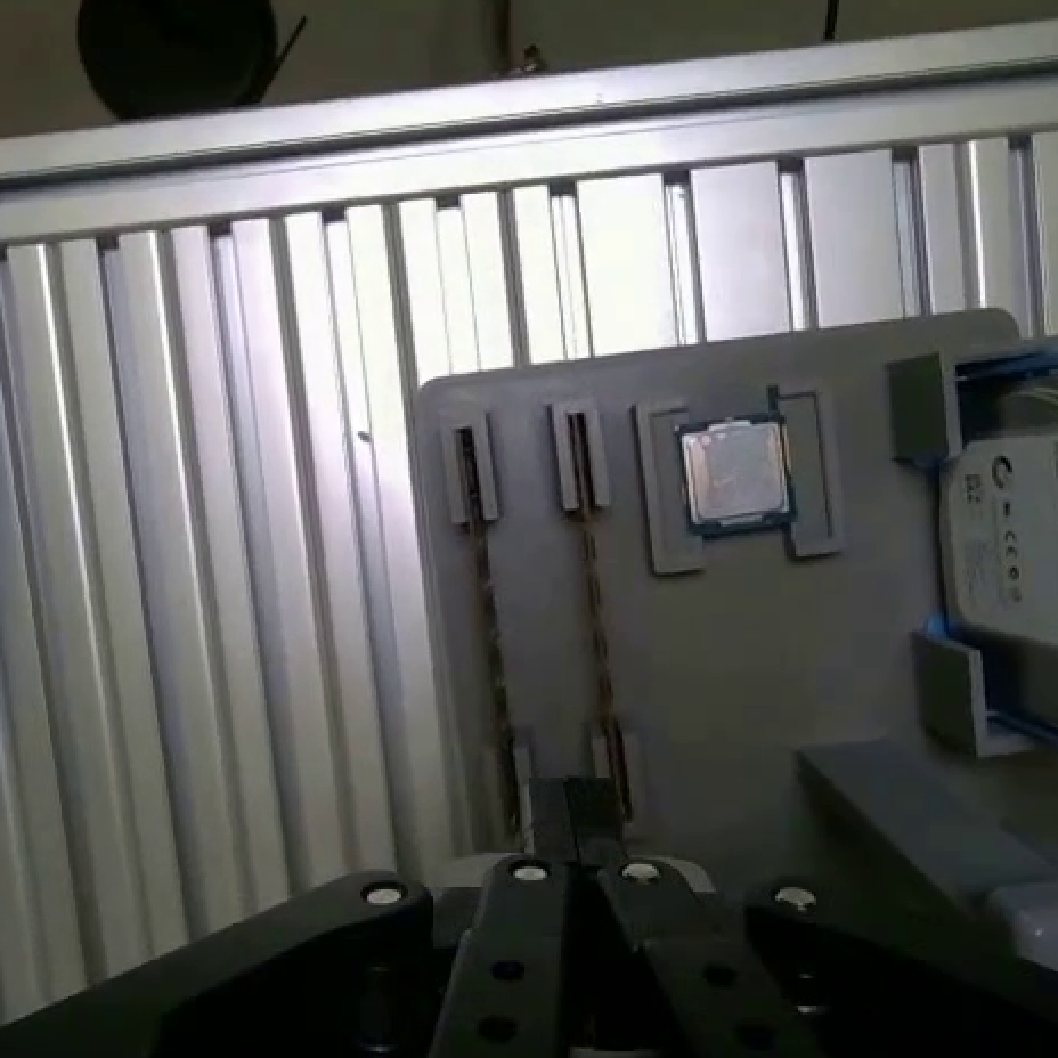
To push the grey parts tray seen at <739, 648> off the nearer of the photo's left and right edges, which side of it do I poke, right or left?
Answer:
left
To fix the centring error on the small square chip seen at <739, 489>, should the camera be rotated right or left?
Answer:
right
